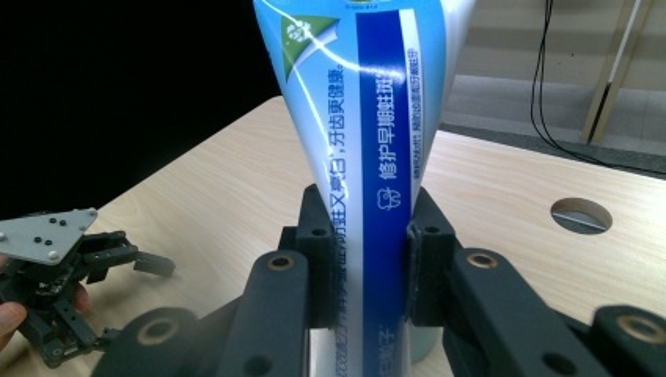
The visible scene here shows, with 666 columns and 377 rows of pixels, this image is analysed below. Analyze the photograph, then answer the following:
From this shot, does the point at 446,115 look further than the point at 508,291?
Yes

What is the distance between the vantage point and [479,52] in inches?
53.82

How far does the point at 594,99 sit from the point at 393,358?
5.089 ft

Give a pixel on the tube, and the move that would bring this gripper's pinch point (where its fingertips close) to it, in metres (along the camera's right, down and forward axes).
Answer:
(369, 118), offset (0.000, -0.023, -0.033)

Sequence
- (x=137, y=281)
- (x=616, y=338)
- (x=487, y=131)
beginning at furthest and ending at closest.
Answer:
(x=487, y=131), (x=137, y=281), (x=616, y=338)

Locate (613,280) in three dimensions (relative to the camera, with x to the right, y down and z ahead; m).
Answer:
(0.230, 0.076, 0.277)

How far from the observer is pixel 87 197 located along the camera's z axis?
1.207 meters

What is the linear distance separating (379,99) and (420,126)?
12 millimetres

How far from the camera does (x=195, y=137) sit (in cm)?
145.6

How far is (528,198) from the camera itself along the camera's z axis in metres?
0.359

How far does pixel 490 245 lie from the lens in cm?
32.6

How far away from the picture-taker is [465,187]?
0.391 m

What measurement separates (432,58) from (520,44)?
1.449m

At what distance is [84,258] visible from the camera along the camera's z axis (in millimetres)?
324

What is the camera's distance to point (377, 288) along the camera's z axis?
85 mm

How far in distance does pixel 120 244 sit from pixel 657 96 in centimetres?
159.3

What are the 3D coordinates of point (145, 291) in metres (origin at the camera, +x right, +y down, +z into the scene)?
(-0.207, 0.114, 0.375)

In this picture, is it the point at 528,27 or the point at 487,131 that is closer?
the point at 528,27
